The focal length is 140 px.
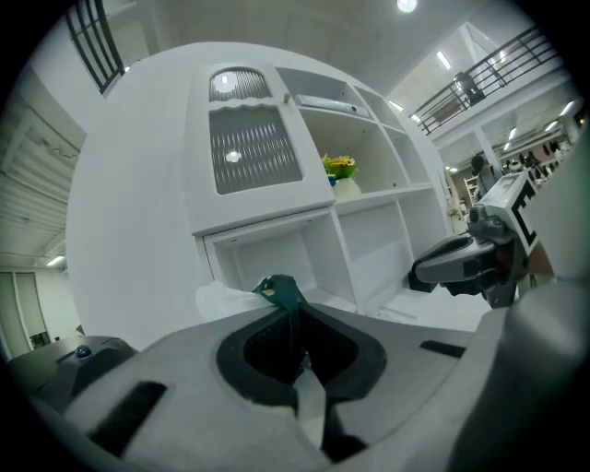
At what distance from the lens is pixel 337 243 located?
1.040 ft

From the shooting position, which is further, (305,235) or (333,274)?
(305,235)

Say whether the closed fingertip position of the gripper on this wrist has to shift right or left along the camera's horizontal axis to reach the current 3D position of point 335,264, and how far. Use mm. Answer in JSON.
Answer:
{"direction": "right", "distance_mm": 97}

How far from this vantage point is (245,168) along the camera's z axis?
25.8 cm

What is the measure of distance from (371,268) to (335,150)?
0.607m

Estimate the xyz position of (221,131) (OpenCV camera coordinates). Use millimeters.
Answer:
(-167, -239, 253)

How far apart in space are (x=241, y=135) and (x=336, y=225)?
302 mm

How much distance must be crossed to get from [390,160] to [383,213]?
30.9 cm

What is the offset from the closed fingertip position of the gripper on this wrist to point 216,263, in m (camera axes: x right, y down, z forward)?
(-0.151, -0.003, 0.121)

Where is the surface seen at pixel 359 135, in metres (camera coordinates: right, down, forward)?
(0.293, -0.454, 0.523)

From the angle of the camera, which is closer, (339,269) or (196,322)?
(339,269)

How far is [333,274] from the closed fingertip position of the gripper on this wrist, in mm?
286

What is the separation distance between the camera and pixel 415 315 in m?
0.427

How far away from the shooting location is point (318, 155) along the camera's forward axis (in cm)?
30.4

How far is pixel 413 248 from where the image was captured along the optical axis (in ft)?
2.395

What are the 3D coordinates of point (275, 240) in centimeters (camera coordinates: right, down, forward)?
(-7.2, 1.7, 50.2)

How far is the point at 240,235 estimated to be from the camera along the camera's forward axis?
0.254 meters

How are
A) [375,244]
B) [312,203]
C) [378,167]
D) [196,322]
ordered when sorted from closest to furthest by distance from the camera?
[312,203], [196,322], [378,167], [375,244]

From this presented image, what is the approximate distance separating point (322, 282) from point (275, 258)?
185 millimetres

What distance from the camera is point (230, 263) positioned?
1.137ft

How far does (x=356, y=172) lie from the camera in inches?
25.80

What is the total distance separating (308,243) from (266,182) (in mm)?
282

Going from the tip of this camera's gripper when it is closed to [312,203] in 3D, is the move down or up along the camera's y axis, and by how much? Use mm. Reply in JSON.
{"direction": "up", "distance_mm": 120}

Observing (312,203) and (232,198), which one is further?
(312,203)

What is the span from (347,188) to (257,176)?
27.8 cm

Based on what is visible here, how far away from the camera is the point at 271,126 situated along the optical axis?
0.942 ft

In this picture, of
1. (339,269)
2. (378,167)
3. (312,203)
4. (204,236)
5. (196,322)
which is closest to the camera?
(204,236)
